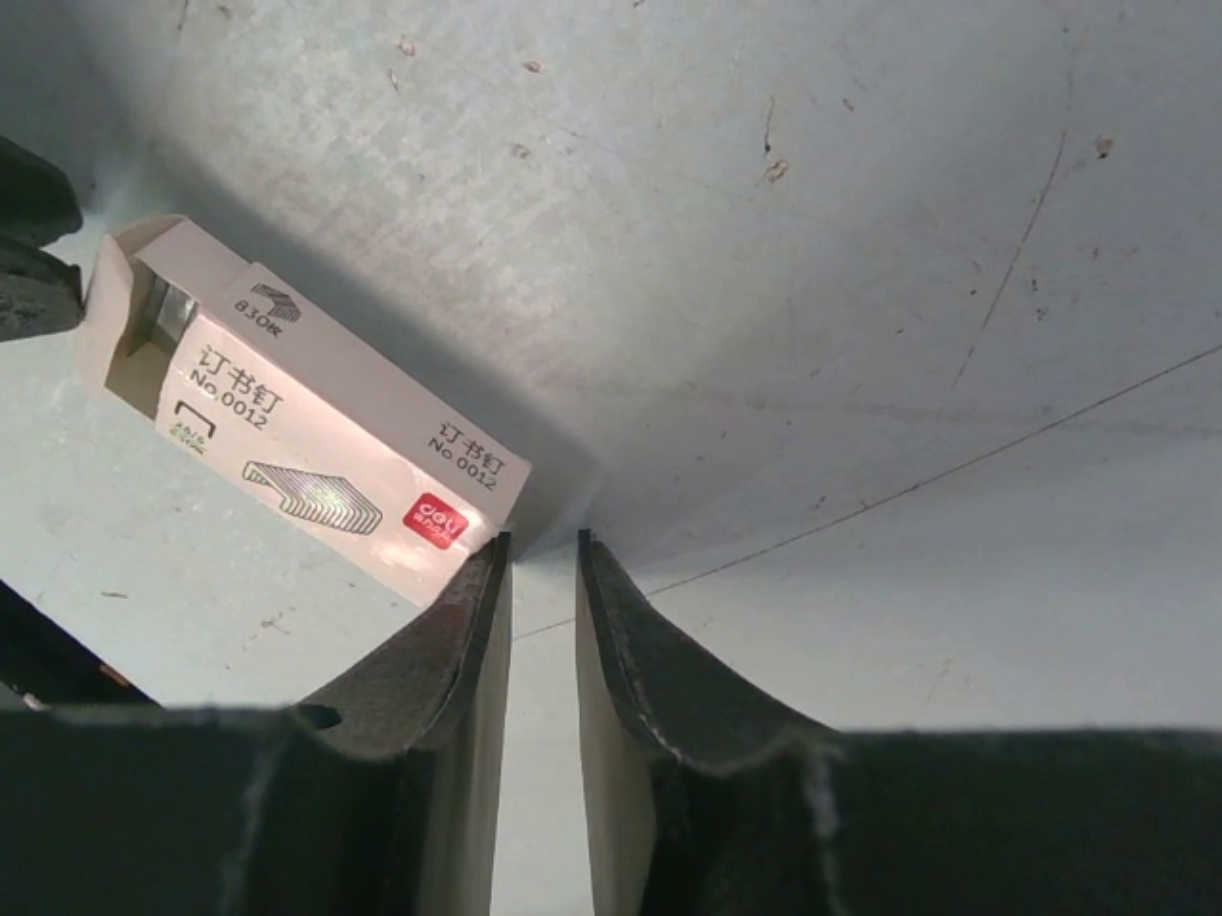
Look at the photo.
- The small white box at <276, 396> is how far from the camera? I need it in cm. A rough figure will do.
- That's 12cm.
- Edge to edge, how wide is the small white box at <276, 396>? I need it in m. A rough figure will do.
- Approximately 0.03m.
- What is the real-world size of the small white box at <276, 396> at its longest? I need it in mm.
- 69mm or so.
